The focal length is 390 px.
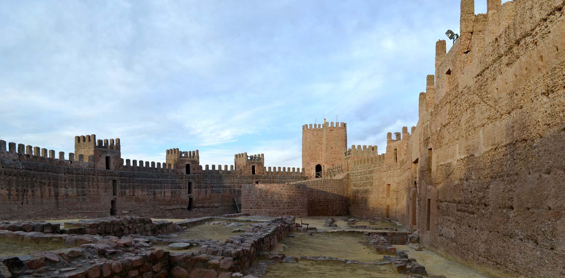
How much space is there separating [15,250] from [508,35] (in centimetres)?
905

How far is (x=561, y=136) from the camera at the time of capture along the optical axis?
5266 millimetres

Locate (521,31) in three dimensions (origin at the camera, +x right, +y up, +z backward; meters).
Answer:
(3.89, 1.75, -6.32)

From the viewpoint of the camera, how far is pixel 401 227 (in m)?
17.5

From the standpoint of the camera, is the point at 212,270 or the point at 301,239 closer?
the point at 212,270

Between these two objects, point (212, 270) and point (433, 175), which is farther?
point (433, 175)

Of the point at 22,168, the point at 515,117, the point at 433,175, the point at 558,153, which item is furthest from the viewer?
the point at 22,168

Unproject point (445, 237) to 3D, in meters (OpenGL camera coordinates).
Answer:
(4.12, -2.48, -9.78)

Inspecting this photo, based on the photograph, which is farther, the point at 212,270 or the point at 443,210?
the point at 443,210

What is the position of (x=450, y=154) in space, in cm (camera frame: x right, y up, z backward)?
(424, -39, -983)

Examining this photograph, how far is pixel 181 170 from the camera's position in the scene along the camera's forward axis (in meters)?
30.5

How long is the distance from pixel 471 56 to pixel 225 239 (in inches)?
305

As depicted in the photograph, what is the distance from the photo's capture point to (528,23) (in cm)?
611

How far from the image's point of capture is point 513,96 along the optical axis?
21.6 feet

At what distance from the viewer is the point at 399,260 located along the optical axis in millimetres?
8773

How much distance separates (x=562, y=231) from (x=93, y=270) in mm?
6404

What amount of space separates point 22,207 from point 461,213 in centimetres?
1871

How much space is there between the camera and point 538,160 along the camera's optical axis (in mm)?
5805

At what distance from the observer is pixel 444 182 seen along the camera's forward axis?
10.1 metres

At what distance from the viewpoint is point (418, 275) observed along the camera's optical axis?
754 cm

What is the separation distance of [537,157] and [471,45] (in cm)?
434

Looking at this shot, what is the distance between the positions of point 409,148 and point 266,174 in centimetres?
1976

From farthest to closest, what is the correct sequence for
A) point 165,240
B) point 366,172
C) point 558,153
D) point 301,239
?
point 366,172 > point 301,239 > point 165,240 > point 558,153
